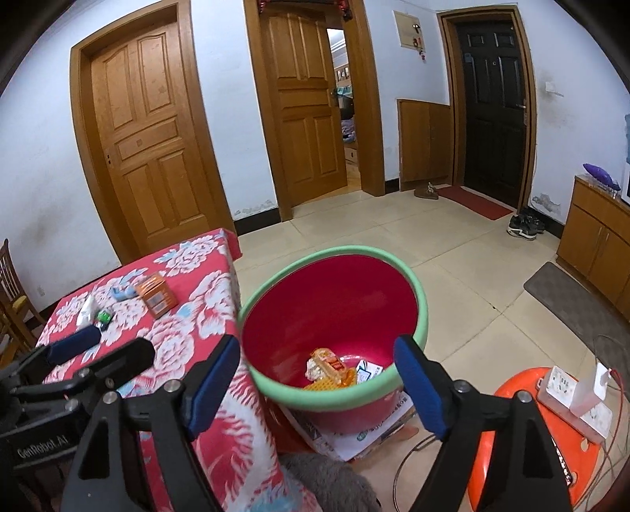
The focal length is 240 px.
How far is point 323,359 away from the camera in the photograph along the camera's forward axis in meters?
0.43

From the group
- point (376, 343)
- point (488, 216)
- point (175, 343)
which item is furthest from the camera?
point (488, 216)

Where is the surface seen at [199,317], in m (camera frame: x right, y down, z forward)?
(-0.143, 0.054, 0.273)

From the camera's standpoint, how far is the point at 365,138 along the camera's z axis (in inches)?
72.20

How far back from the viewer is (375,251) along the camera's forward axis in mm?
333

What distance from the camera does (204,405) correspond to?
6.9 centimetres

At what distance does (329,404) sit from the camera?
193mm

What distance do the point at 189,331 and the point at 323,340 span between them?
0.883 feet

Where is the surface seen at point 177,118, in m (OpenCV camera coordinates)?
(-0.978, -1.105, 1.248)

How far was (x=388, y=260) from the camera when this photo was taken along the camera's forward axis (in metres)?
0.32

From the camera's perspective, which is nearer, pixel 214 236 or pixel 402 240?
pixel 214 236

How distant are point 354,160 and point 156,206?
2.34 meters

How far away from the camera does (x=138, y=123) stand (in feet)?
3.71

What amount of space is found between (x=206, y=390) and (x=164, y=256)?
459 mm

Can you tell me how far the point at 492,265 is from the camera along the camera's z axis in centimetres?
106.7

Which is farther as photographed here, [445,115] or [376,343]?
[445,115]

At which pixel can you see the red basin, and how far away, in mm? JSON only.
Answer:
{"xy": [335, 398], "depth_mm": 192}

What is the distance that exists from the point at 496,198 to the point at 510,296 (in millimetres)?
1499
